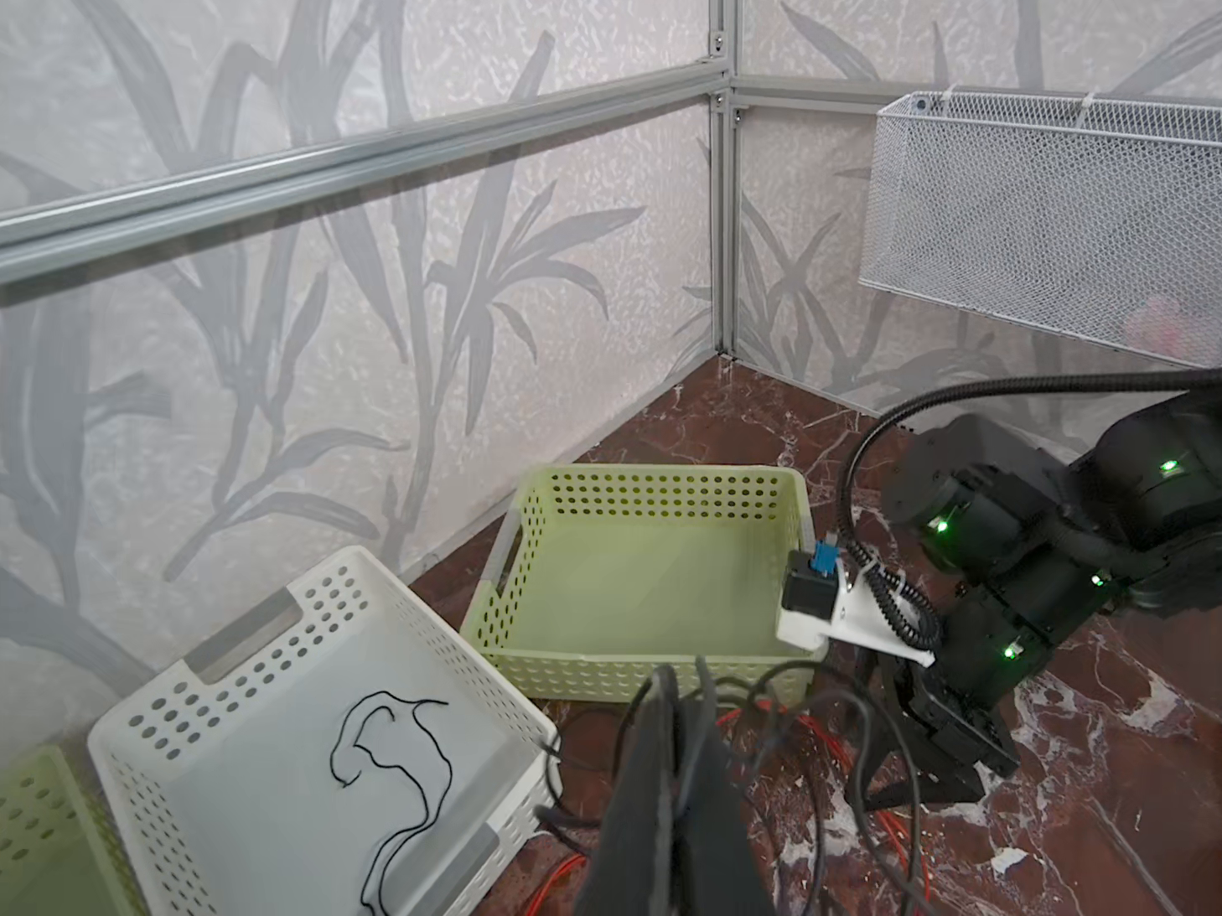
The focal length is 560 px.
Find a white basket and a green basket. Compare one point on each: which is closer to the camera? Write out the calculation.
White basket: at (224, 757), depth ≈ 46.7 cm
Green basket: at (649, 551), depth ≈ 61.5 cm
Comparison: 46.7 < 61.5
Answer: white basket
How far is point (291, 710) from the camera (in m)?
0.497
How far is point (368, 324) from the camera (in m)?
0.529
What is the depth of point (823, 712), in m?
0.479
